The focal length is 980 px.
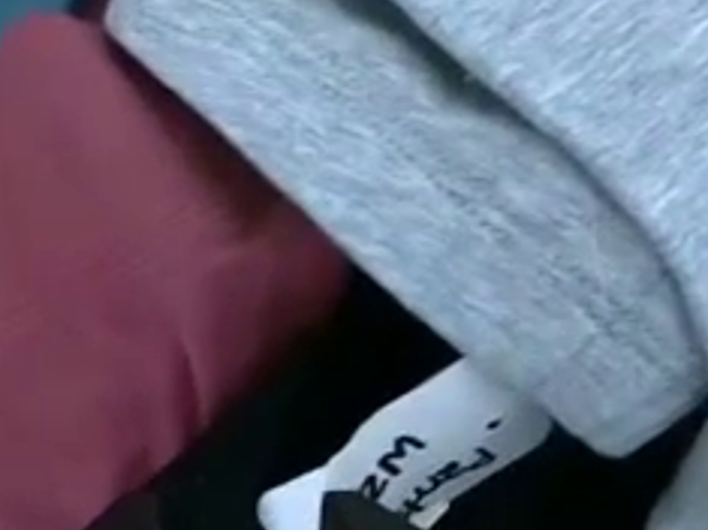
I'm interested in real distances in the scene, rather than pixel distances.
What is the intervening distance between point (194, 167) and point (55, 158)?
2.5 cm

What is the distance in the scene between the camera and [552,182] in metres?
0.147

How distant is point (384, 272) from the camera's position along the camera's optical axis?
0.152 m

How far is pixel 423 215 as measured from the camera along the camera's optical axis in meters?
0.150

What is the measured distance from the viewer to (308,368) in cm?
18.7

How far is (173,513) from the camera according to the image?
16.4cm

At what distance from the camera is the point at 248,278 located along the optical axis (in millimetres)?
171

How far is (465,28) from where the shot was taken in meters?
0.153

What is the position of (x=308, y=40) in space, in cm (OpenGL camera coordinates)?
(-0.8, 3.5, -15.9)

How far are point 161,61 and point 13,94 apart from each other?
0.027 m

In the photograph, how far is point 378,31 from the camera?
0.158 metres

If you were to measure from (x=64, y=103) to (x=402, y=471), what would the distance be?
0.086 m

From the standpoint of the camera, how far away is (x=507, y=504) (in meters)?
0.189

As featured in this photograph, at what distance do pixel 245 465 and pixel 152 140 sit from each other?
0.189ft

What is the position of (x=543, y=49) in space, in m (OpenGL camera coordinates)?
(0.026, 0.031, -0.153)

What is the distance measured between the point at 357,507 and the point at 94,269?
0.083 metres

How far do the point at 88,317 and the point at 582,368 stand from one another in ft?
0.265

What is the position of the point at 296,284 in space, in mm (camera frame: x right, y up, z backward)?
(-11, -4, -178)
